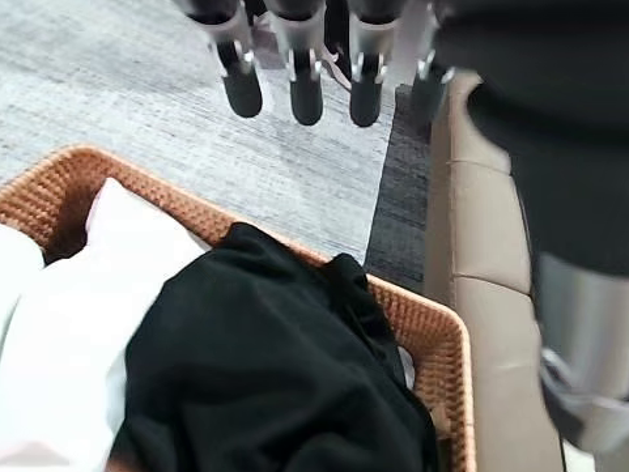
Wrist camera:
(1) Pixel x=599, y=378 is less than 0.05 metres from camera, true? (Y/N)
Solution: N
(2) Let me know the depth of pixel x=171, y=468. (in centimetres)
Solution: Somewhere near 18.6 centimetres.
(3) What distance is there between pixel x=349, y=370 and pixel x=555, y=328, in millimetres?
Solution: I'd say 157 millimetres.
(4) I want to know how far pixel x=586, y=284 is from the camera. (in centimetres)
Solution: The depth is 5.9 centimetres.
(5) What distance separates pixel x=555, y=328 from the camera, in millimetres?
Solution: About 67 millimetres from the camera.
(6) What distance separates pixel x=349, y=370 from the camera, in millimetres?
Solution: Roughly 213 millimetres from the viewpoint.
